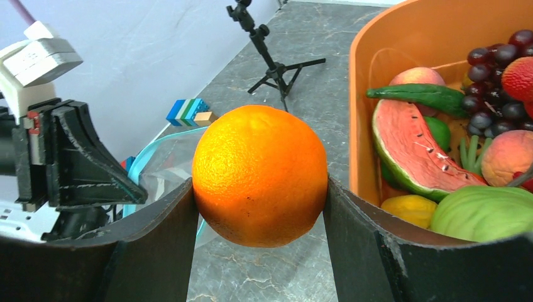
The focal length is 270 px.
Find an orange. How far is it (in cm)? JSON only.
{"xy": [259, 160], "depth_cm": 11.4}
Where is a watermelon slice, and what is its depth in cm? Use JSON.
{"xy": [424, 170], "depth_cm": 27.1}
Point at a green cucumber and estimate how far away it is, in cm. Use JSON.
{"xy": [441, 97], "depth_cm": 30.2}
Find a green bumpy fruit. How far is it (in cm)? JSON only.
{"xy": [483, 213], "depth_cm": 19.5}
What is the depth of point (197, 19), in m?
0.738
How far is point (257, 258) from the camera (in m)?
0.415
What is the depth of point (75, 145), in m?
0.254
